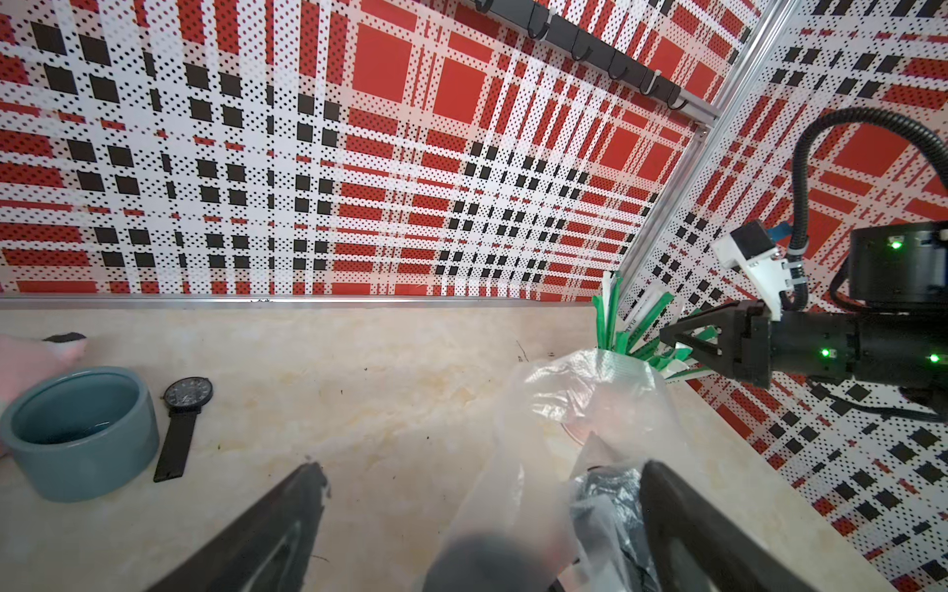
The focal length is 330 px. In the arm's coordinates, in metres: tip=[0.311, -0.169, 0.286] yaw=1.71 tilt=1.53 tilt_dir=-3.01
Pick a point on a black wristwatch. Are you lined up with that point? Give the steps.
Black wristwatch: pixel (189, 393)
Where the gripper would land, going straight down: below the image
Error right in the image ≈ -0.250 m
Error up in the image ≈ 0.207 m
Image right, in the arm's axes = (cos(yaw), sin(yaw)) = (cos(1.71), sin(1.71)) = (-0.139, 0.990)
Image up, in the arm's axes = (-sin(yaw), cos(yaw)) = (-0.990, -0.139)
Move = error right * image right + error up * image up = -0.250 * (-0.139, 0.990) + 0.207 * (-0.990, -0.139) = (-0.170, -0.276) m
Goal = tip + move = (0.311, -0.169) + (-0.170, -0.276) = (0.141, -0.445) m
Length of the move = sqrt((-0.170)^2 + (-0.276)^2) = 0.324 m
Lined up (within 0.02 m)? 0.324 >= 0.02, so no
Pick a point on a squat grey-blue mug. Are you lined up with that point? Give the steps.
Squat grey-blue mug: pixel (87, 410)
Where the gripper would land, going straight down: below the image
Error right in the image ≈ -0.285 m
Error up in the image ≈ 0.145 m
Image right, in the arm's axes = (cos(yaw), sin(yaw)) = (cos(1.71), sin(1.71)) = (-0.139, 0.990)
Image up, in the arm's axes = (-sin(yaw), cos(yaw)) = (-0.990, -0.139)
Move = error right * image right + error up * image up = -0.285 * (-0.139, 0.990) + 0.145 * (-0.990, -0.139) = (-0.104, -0.302) m
Goal = tip + move = (0.311, -0.169) + (-0.104, -0.302) = (0.207, -0.471) m
Length of the move = sqrt((-0.104)^2 + (-0.302)^2) = 0.319 m
Lined up (within 0.02 m)? 0.319 >= 0.02, so no
